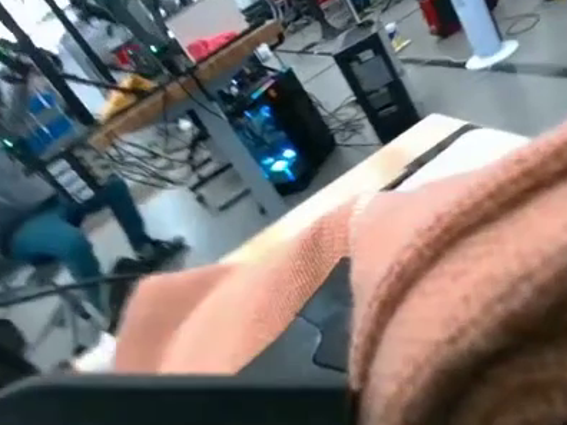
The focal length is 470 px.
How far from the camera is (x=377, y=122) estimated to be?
7.624ft

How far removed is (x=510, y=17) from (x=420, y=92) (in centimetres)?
80.3

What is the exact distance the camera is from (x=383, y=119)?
231.1 cm

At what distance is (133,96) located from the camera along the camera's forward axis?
191.4cm

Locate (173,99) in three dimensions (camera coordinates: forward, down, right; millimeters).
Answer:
(1845, -440, -419)

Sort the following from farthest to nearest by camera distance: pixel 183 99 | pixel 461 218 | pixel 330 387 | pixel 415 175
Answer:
pixel 183 99, pixel 415 175, pixel 461 218, pixel 330 387

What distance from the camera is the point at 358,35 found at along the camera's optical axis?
2181 mm

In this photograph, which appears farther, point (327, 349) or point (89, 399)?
point (327, 349)

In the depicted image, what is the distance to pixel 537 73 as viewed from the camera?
204.7cm

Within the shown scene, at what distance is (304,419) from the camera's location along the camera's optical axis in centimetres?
3.5

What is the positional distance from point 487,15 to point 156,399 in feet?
9.16

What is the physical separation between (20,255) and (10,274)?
20.9 cm

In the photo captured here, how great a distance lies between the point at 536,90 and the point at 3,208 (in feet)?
8.25

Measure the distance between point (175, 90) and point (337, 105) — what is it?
1.61 m

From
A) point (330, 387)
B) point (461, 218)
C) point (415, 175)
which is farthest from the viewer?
point (415, 175)

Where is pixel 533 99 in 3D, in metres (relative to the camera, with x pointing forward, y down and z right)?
(1.896, -0.492, 1.086)

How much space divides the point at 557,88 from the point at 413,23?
2.12 metres

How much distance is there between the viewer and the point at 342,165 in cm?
250.6

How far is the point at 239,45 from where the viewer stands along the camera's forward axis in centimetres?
182.6

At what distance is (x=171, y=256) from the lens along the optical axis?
263.7 cm

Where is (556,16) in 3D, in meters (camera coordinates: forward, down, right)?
(2.397, -1.096, 1.520)

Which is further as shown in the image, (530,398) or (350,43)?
(350,43)
